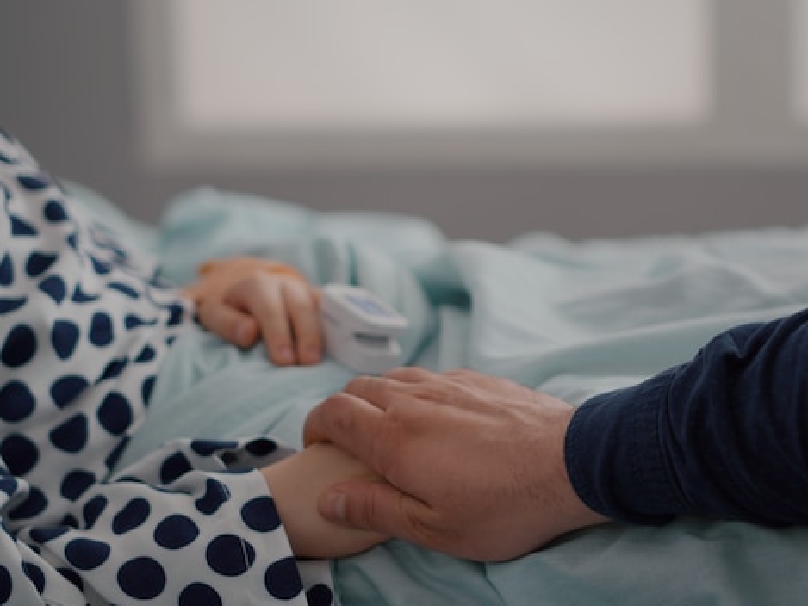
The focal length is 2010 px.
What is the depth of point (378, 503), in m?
0.782
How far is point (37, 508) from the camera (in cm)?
81.8
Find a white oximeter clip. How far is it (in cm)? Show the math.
Position in the image: (360, 329)
Edge pixels: (326, 284), (393, 367)
Apparent size = sqrt((393 - 326)^2 + (367 - 284)^2) = 107 px
Actual size: about 4.8 cm
Distance = focal length * actual size / apparent size = 2010 * 4.8 / 107 = 90.2 cm
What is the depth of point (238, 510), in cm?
78.4
